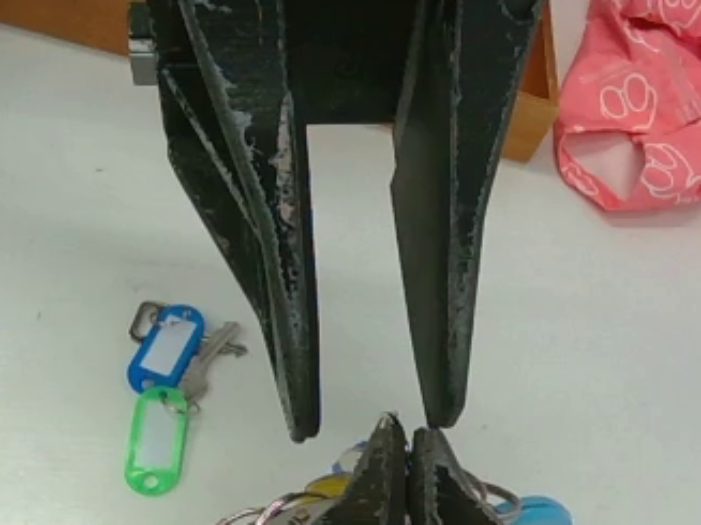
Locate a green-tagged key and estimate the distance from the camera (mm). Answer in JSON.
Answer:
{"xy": [153, 440], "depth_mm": 352}

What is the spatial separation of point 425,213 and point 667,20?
49.9 centimetres

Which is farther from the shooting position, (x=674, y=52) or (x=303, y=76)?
(x=674, y=52)

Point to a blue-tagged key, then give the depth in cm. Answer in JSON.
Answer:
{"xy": [168, 343], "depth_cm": 37.9}

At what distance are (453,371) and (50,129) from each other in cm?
35.2

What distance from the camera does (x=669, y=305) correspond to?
1.617ft

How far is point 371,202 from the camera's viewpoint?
47.8cm

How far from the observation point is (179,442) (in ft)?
1.161

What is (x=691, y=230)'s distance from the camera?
541 mm

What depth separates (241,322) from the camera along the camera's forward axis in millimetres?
406

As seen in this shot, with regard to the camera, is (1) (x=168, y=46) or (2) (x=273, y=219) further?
(1) (x=168, y=46)

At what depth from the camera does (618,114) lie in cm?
57.0

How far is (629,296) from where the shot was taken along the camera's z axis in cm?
48.7

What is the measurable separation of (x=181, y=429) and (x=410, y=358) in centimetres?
12.1

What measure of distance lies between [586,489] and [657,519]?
0.040 m

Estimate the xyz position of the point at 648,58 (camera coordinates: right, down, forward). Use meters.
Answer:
(0.208, -0.141, 0.582)

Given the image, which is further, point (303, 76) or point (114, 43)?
point (114, 43)

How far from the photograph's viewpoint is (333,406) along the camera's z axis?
1.281 ft

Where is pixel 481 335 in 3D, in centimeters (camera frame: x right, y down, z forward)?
(7.0, 3.9, 43.9)
